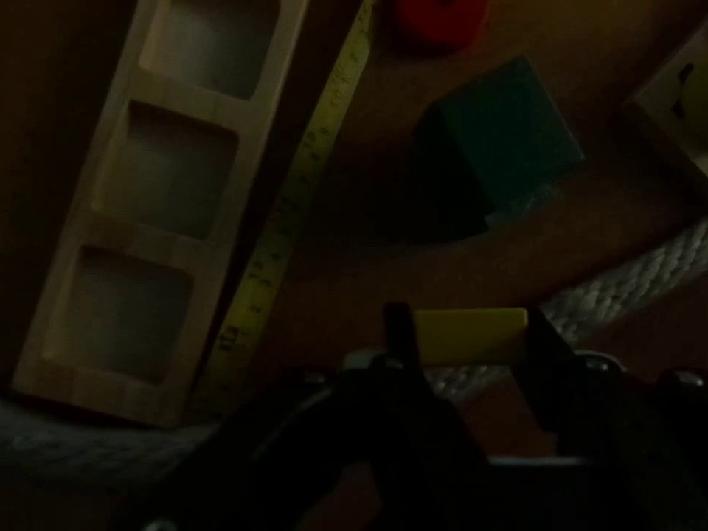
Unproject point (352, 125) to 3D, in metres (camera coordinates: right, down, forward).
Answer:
(-0.001, -0.053, 0.205)

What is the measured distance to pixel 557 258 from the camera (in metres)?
0.210

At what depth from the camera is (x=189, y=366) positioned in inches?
7.17

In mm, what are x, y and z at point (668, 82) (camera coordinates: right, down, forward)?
(122, -71, 208)

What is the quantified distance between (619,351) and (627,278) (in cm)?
3.1

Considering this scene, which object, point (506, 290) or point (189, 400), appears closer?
point (189, 400)

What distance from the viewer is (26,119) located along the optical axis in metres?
0.193

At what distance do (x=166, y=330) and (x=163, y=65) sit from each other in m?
0.094

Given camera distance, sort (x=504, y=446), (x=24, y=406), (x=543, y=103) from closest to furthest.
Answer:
(x=543, y=103) → (x=24, y=406) → (x=504, y=446)

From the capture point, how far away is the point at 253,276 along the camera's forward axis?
19.4 centimetres

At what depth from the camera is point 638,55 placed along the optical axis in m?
0.220

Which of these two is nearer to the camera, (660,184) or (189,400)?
(189,400)

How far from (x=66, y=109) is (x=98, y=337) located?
8.2 centimetres

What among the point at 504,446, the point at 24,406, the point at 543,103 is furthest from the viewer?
the point at 504,446

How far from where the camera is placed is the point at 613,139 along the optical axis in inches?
8.50

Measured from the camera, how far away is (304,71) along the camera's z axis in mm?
205

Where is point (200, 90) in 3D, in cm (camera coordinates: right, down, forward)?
(-5.3, -6.0, 18.8)

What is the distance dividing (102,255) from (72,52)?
0.246 feet

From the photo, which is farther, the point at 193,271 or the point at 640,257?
the point at 640,257

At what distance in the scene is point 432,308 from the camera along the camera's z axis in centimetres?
20.4

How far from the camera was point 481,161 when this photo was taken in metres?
0.145

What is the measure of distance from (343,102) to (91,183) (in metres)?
0.092

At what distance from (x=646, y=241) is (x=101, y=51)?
219 millimetres
